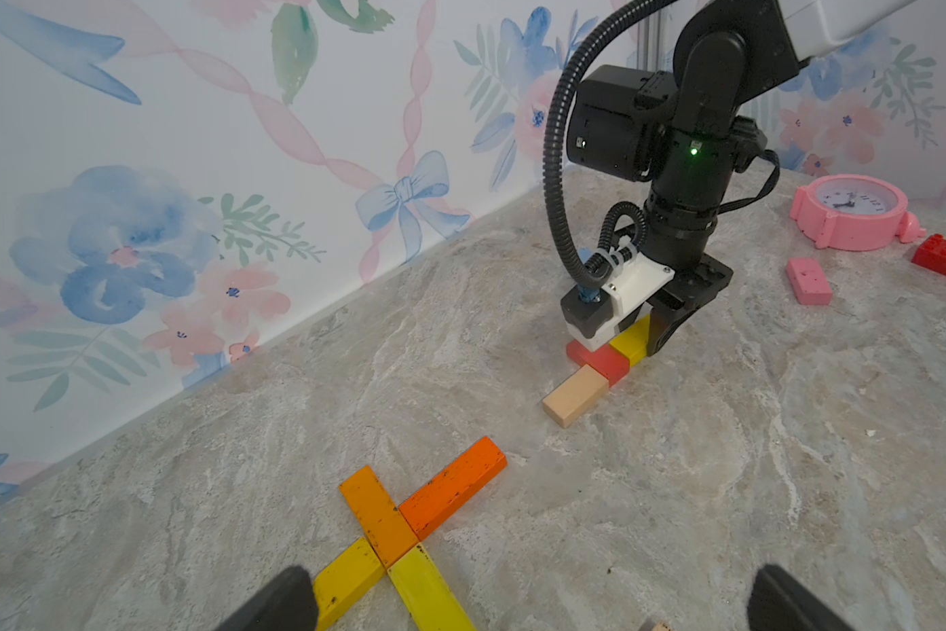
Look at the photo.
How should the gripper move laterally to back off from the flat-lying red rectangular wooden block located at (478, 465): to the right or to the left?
right

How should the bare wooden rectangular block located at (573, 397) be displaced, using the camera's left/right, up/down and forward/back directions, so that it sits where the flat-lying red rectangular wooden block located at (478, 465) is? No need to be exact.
left by 3 in, down by 2 in, back by 2 in

